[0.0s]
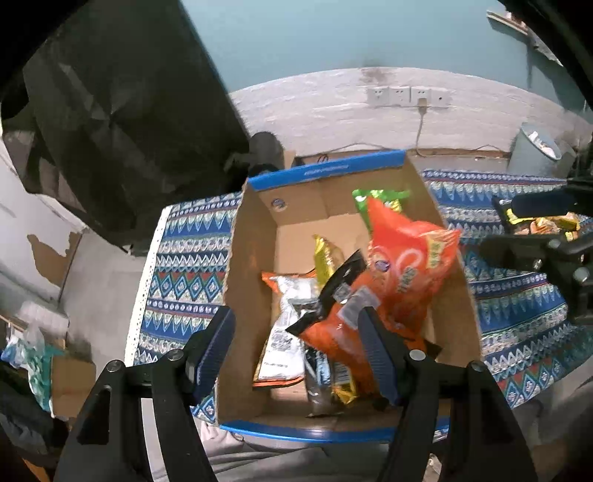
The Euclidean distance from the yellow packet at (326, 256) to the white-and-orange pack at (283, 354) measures 13.1 cm.
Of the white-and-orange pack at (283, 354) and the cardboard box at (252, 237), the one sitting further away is the cardboard box.
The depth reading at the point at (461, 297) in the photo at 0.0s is 16.3 cm.
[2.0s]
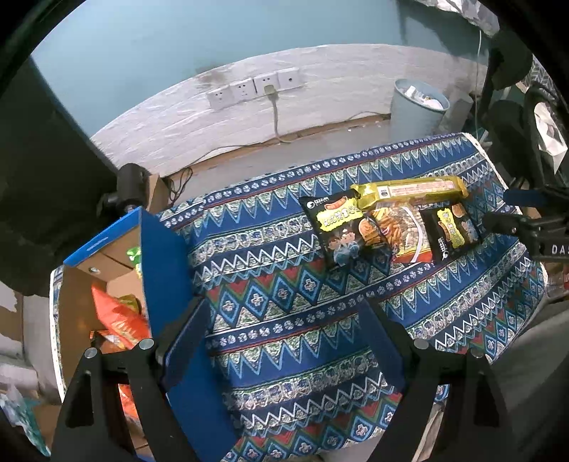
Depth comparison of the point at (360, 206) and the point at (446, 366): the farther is the point at (360, 206).
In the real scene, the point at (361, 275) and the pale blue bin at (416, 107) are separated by 69.5 cm, point to point.
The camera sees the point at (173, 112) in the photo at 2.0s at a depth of 62.2 cm.
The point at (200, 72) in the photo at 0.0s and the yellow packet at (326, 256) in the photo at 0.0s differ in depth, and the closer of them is the yellow packet at (326, 256) in the photo at 0.0s.
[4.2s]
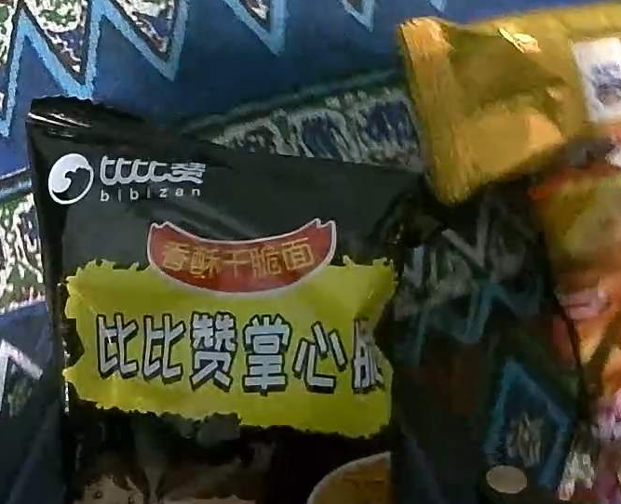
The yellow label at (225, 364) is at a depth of 9.2 cm.
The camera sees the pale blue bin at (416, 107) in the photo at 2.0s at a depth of 56.0 cm.
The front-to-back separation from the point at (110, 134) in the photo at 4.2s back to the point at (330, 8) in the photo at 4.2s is 3.4 cm.
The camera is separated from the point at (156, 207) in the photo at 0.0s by 52.7 cm.
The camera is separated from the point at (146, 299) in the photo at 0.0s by 38.0 cm.
